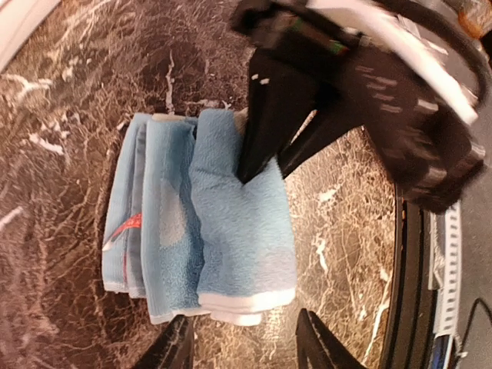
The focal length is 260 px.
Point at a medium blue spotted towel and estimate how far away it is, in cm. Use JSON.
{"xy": [198, 241], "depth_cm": 15.8}
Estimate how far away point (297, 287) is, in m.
0.186
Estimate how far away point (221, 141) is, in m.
0.158
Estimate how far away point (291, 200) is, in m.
0.204
